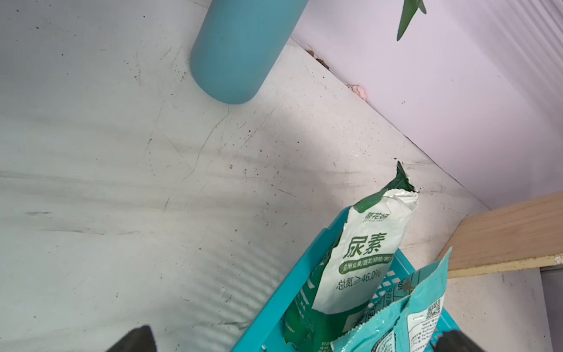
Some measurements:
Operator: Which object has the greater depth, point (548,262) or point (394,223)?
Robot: point (548,262)
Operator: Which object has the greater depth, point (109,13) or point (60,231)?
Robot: point (109,13)
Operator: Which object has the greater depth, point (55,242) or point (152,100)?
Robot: point (152,100)
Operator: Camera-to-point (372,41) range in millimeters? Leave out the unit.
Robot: 492
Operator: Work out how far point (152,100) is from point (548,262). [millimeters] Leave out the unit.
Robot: 529
